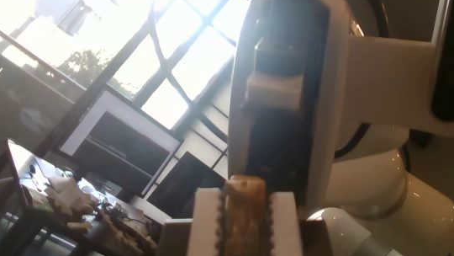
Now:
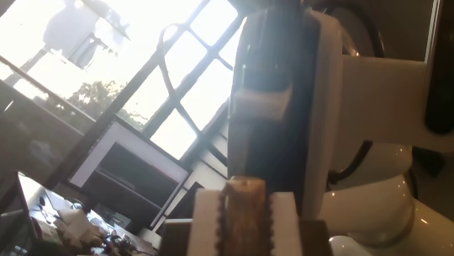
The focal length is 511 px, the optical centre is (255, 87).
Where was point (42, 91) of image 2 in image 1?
[31, 58]
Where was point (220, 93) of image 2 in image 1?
[212, 62]
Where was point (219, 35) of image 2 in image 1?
[213, 4]
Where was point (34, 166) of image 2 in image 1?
[24, 134]
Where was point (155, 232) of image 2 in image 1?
[147, 199]
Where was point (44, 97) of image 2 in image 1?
[34, 64]
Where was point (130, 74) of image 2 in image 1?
[121, 42]
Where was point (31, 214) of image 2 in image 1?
[21, 181]
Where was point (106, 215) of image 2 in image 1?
[97, 183]
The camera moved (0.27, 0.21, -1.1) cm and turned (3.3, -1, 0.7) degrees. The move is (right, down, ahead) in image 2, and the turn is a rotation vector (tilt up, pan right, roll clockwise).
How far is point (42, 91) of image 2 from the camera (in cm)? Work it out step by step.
Same point in image 1: (31, 58)
Lens distortion: small
With the camera's turn undone = (31, 58) rotated by (-3.3, 1, -0.7) degrees = (42, 90)
Disparity in y = 90 − 91 = -1 px, too small to triangulate
Depth ≈ 264.2 cm
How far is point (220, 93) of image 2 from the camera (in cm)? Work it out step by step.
Same point in image 1: (212, 62)
Lens distortion: small
With the camera's turn undone = (212, 62) rotated by (-3.3, 1, -0.7) degrees = (221, 92)
Disparity in x = 221 − 220 = 1 px, too small to triangulate
Depth ≈ 307.6 cm
